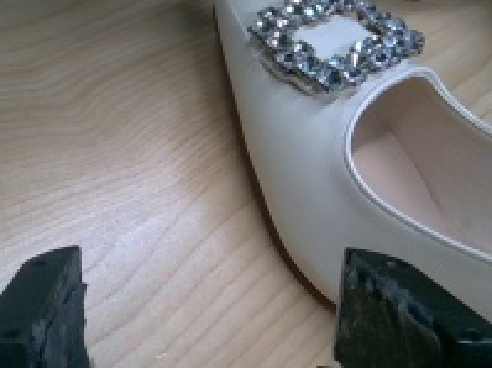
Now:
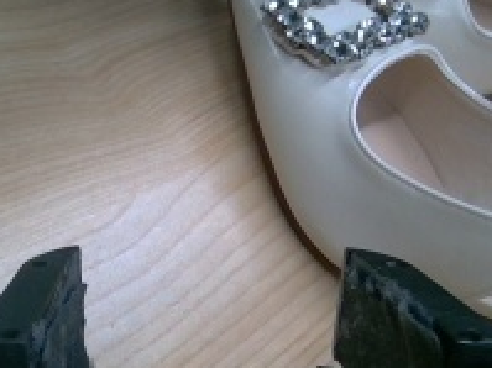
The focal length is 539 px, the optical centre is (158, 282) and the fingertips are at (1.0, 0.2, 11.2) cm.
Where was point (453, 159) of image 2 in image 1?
[449, 180]
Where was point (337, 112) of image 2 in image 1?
[330, 142]
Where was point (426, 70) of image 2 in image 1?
[422, 92]
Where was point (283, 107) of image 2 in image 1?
[273, 134]
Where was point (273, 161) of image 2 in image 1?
[262, 190]
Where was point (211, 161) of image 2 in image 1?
[197, 192]
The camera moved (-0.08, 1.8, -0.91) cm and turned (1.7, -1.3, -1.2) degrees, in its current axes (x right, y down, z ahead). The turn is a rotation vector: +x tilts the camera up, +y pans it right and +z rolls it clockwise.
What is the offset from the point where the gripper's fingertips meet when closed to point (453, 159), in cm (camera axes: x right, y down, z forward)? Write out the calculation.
Same point in image 1: (449, 180)
Lens distortion: small
Corrected for the turn = (449, 180) rotated by (-1.7, 1.3, 1.2) degrees = (465, 202)
Shift in y = 202 - 159 = 43 px
Pixels from centre = 202 - 282 = -80 px
Depth = (focal length * move down - pixels from centre * move ahead) / shift = (539 * 1.8 - (-80) * (-0.91)) / 43 = (970.2 - 72.8) / 43 = 897.4 / 43 = 20.9 cm
Right of the camera ≈ 11.6 cm
Down from the camera ≈ -4.8 cm
From the fingertips = (right, down, depth) - fingertips = (11.6, -4.8, 20.9) - (1.0, 0.2, 11.2) = (10.6, -5.0, 9.7) cm
If I closed now, would that point be between the fingertips? no
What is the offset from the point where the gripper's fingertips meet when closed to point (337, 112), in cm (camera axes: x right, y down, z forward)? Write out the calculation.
Same point in image 1: (330, 142)
Lens distortion: small
Corrected for the turn = (330, 142) rotated by (-1.7, 1.3, 1.2) degrees = (345, 162)
Shift in y = 162 - 112 = 50 px
Pixels from centre = 162 - 282 = -120 px
Depth = (focal length * move down - pixels from centre * move ahead) / shift = (539 * 1.8 - (-120) * (-0.91)) / 50 = (970.2 - 109.2) / 50 = 861 / 50 = 17.2 cm
Right of the camera = (x - centre x) * depth / focal length = (337 - 158) * 17.2 / 539 = 5.7 cm
Down from the camera = (y - centre y) * depth / focal length = (112 - 282) * 17.2 / 539 = -5.4 cm
From the fingertips = (right, down, depth) - fingertips = (5.7, -5.4, 17.2) - (1.0, 0.2, 11.2) = (4.7, -5.6, 6.0) cm
If I closed now, would that point be between the fingertips? no
